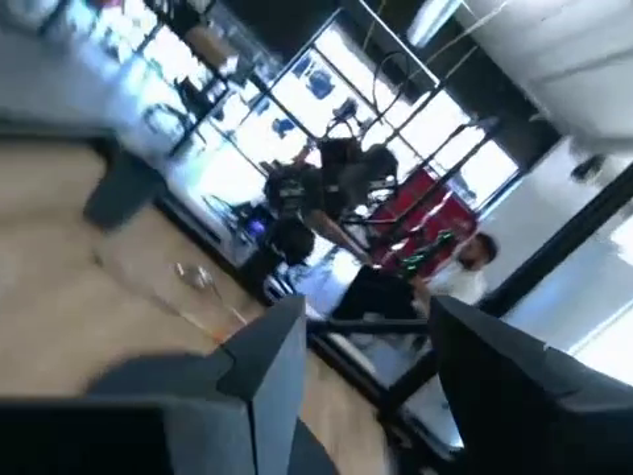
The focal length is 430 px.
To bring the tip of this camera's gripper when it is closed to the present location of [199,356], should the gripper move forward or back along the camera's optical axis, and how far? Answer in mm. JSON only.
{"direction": "forward", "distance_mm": 425}

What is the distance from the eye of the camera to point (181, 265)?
0.67 meters

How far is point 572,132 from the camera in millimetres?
3854

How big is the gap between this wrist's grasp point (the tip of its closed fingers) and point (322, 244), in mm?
661

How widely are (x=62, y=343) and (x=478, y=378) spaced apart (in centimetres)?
42.5

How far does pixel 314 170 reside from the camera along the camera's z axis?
64.7 centimetres

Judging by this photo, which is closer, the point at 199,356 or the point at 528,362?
the point at 528,362

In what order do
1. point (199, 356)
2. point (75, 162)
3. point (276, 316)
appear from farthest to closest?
point (75, 162) > point (199, 356) > point (276, 316)

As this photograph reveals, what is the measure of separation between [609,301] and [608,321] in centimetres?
17.4

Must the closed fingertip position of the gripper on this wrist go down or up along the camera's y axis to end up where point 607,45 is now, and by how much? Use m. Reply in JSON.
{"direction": "up", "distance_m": 1.340}

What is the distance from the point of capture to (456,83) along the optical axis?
3935 mm

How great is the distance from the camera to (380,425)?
749 mm

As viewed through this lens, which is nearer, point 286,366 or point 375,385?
point 286,366

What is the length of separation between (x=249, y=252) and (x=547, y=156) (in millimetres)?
3939

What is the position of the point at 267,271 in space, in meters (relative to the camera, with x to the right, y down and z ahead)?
(-0.093, 0.064, 0.820)

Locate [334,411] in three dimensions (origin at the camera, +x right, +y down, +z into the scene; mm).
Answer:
(29, 275, 673)

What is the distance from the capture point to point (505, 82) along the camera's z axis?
12.979 ft

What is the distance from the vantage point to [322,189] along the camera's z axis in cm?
64.7

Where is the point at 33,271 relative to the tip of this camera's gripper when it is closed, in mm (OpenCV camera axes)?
(-304, 14, 337)

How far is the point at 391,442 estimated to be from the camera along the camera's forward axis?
729mm

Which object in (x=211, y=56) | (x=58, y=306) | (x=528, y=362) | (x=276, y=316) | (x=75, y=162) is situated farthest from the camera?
(x=211, y=56)

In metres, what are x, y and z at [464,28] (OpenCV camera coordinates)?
(1.384, -1.947, 3.912)

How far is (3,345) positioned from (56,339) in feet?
0.15

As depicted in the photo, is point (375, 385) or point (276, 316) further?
point (375, 385)

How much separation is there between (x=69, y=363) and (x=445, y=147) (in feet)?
12.78

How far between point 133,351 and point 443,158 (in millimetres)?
3828

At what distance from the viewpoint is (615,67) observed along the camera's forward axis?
291.3 centimetres
